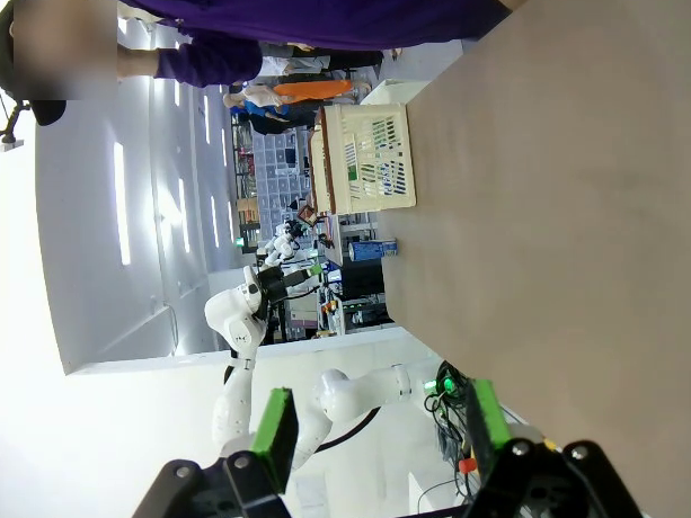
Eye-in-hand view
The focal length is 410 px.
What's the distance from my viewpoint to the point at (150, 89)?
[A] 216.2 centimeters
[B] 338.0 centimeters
[B]
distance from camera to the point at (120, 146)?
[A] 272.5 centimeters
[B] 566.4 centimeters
[A]
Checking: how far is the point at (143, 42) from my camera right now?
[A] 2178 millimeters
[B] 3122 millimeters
[B]
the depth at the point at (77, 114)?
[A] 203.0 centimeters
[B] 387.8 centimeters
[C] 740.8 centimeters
[A]
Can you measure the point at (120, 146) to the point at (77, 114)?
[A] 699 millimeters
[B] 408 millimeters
[A]
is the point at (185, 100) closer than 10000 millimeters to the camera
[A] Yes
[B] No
[A]
